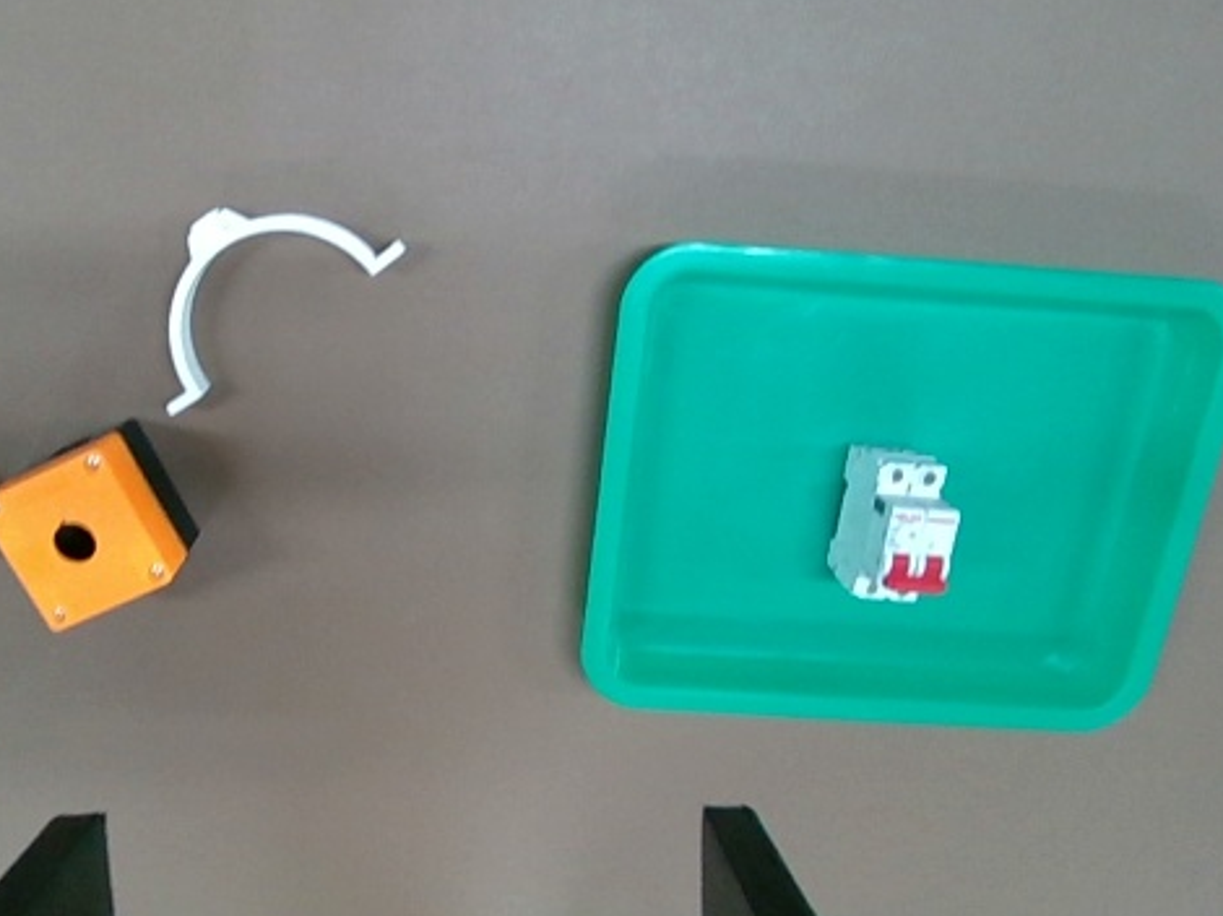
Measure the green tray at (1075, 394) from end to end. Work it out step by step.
Physical span ~ 33.1 cm
Opposite edges: (601, 469), (1200, 515)
Apparent span = sqrt((1200 - 601)**2 + (515 - 469)**2) = 601 px
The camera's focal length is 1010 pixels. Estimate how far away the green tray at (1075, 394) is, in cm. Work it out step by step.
Distance from the camera = focal length * physical span / apparent span = 1010 * 33.1 / 601 = 55.6 cm
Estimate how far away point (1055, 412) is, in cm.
55.5
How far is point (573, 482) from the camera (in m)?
0.565
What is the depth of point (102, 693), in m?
0.601
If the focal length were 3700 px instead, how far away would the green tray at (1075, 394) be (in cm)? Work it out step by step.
Distance from the camera = focal length * physical span / apparent span = 3700 * 33.1 / 601 = 203.8 cm
